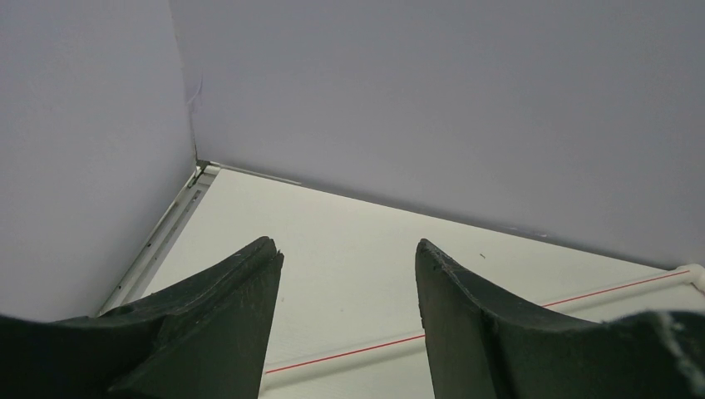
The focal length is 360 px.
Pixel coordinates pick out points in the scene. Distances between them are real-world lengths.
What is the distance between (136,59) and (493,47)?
47.5 cm

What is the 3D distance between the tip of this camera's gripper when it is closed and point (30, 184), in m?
0.381

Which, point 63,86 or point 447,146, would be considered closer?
point 63,86

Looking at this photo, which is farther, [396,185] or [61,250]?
[396,185]

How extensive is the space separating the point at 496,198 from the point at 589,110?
211mm

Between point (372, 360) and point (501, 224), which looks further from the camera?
point (501, 224)

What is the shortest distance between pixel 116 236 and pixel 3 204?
0.191 m

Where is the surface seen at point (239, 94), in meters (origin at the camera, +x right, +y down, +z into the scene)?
(-0.197, -0.183, 0.601)

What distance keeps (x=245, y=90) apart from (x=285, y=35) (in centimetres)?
12.4

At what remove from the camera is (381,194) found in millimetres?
715

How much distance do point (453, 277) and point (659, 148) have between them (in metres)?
0.646

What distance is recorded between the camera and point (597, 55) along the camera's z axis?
18.66 inches

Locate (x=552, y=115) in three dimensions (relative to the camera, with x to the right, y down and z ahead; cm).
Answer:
(29.7, -13.4, 54.5)

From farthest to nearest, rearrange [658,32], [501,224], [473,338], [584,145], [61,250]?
[501,224] > [584,145] > [658,32] > [61,250] > [473,338]

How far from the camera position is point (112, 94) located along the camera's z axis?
1.438 ft

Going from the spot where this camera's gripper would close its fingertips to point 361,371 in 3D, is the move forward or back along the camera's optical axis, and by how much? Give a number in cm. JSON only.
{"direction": "forward", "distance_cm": 34.0}

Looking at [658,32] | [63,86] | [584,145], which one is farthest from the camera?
[584,145]

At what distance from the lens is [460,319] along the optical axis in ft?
0.267

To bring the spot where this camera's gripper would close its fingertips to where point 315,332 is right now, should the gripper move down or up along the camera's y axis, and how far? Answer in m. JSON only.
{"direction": "down", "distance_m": 0.169}

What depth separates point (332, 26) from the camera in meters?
0.500

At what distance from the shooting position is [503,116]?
55.9cm

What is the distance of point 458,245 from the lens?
67.6 cm

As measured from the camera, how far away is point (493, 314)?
0.070 m

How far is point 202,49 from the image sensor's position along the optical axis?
21.82 inches

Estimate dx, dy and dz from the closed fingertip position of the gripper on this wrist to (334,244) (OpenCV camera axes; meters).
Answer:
(-0.035, 0.055, 0.479)

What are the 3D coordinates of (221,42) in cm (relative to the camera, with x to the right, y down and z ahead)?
(-20.6, -24.4, 54.2)

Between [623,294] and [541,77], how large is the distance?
429mm
